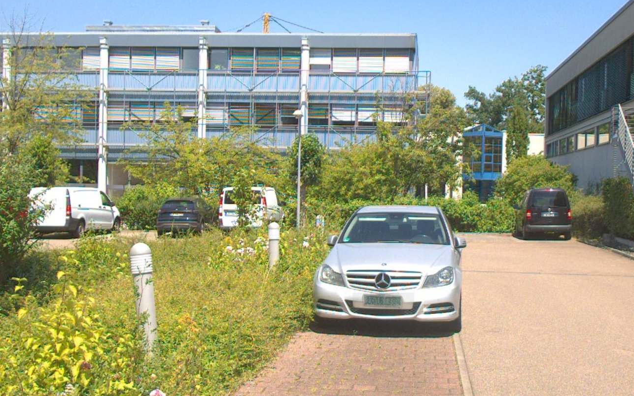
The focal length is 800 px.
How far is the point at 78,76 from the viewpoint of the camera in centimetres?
4269

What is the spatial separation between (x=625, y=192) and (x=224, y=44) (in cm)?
2804

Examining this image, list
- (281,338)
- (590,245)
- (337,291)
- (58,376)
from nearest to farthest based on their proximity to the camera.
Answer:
(58,376), (281,338), (337,291), (590,245)

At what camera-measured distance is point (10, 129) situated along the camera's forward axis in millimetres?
38728

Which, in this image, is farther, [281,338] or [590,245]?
[590,245]

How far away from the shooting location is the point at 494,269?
1797 cm

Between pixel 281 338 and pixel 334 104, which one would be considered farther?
pixel 334 104

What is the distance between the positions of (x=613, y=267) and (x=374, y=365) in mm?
13071

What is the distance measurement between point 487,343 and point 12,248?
11.6 meters

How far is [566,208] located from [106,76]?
29.2 m

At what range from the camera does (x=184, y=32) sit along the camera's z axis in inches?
2154

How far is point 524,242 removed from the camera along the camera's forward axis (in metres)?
27.5

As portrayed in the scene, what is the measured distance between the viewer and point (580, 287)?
14408 mm

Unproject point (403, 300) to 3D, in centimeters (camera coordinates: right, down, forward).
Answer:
(98, 110, 895)

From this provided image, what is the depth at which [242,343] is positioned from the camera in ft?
23.1

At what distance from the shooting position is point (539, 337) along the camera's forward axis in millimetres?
9062

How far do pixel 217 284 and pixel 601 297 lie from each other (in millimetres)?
7028

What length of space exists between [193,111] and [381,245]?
38.4 meters

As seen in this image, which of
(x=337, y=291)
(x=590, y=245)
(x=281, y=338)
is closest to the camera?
(x=281, y=338)

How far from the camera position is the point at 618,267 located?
18753 mm

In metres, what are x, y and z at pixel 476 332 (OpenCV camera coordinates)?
(1.87, 1.50, 9.28)

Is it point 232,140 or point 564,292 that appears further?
point 232,140

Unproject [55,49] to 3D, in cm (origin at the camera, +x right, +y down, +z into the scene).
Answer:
(-1567, -853, 4824)
